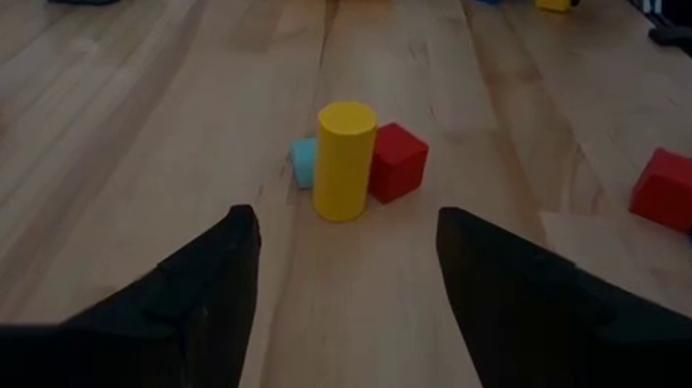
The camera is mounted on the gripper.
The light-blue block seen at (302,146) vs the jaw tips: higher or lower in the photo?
Higher.
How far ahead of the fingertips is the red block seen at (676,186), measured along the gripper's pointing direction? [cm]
13.4 centimeters.
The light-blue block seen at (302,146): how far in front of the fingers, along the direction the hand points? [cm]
16.9 centimeters.
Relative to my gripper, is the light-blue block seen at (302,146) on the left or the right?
Left.
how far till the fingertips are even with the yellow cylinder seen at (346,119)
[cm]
12.7 centimeters.
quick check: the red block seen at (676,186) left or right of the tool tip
Right.
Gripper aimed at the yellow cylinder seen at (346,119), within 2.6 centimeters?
Yes.
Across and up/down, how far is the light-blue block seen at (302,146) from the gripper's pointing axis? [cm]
Left: 1.6 centimeters; down: 3.9 centimeters.
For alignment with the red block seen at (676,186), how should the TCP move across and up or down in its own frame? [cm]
Right: 18.2 centimeters; down: 4.9 centimeters.
